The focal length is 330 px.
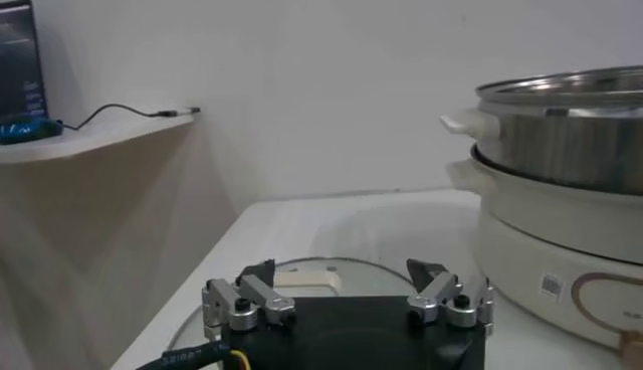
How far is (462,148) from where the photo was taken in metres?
0.659

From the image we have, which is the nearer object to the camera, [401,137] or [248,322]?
[248,322]

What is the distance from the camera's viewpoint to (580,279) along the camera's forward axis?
26.8 centimetres

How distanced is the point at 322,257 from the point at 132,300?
700 mm

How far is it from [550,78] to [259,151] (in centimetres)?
52.5

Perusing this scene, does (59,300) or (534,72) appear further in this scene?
(59,300)

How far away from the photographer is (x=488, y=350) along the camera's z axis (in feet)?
0.963

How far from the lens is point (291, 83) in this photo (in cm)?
66.1

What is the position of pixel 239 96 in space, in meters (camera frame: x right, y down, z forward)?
(-0.176, -0.190, 0.681)

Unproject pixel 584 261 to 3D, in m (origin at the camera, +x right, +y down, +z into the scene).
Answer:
(0.210, 0.060, 0.264)

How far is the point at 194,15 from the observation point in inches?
25.30

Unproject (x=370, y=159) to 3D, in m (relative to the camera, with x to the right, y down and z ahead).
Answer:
(0.095, -0.060, 0.690)

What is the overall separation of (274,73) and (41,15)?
0.508 metres

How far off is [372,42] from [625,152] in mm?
480

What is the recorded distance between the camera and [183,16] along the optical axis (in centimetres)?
64.6

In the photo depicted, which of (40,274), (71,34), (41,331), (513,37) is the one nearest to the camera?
(513,37)

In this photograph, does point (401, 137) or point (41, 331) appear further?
point (41, 331)

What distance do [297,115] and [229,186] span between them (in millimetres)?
228

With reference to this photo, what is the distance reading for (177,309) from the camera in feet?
1.325

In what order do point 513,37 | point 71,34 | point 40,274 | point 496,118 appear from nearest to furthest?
1. point 496,118
2. point 513,37
3. point 71,34
4. point 40,274

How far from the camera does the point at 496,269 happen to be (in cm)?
35.0

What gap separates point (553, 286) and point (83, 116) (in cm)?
90.5

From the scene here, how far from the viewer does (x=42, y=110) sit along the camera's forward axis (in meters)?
0.682
